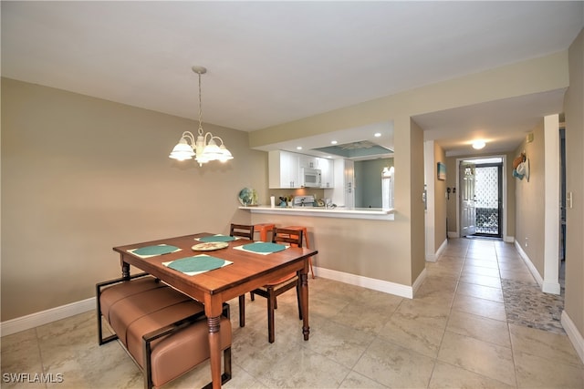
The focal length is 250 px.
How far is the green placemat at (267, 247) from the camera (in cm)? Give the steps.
Edge pixels: (241, 246), (285, 249)
Actual span ≈ 40.5 cm
Span in the image = √((285 − 241)² + (249 − 246)²) = 44 px
Depth = focal length × actual span ÷ span in the image = 250 × 40.5 ÷ 44 = 230.1 cm
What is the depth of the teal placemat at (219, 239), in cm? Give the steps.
Edge pixels: (197, 239), (235, 239)
Actual span ≈ 41.2 cm
Span in the image = 235 − 197 = 38 px
Depth = focal length × actual span ÷ span in the image = 250 × 41.2 ÷ 38 = 271.1 cm
